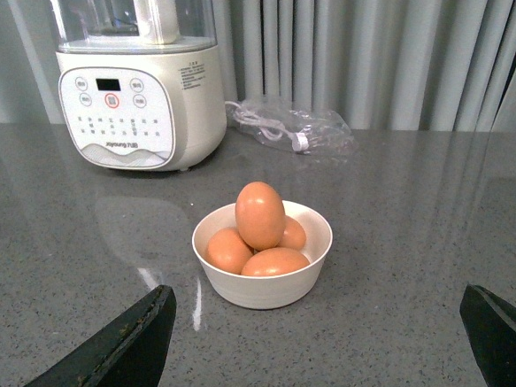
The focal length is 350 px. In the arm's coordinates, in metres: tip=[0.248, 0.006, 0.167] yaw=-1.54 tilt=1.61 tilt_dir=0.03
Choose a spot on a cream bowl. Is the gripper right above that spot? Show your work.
Cream bowl: pixel (265, 296)
Spot straight below the gripper: below the image
Offset right in the image ~ -0.024 m
Offset up in the image ~ 0.133 m
Image right, in the arm's axes = (cos(yaw), sin(yaw)) = (cos(-1.54), sin(-1.54)) = (0.031, -1.000)
Image up, in the arm's axes = (-sin(yaw), cos(yaw)) = (1.000, 0.031)
Move = offset right * image right + offset up * image up = -0.024 * (0.031, -1.000) + 0.133 * (1.000, 0.031) = (0.132, 0.028) m
Goal = tip + move = (0.248, 0.006) + (0.132, 0.028) = (0.380, 0.034) m
Distance to move = sqrt(0.132**2 + 0.028**2) = 0.135 m
Lined up (within 0.02 m)? 0.135 >= 0.02, so no
